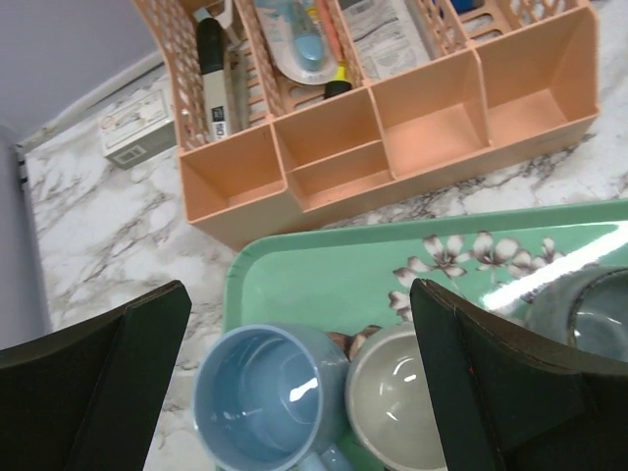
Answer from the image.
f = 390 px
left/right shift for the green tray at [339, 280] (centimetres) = right by 2.7
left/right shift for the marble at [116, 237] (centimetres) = left by 21.0
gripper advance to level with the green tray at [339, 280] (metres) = 0.108
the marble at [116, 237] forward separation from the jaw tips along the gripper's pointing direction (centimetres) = 18.9
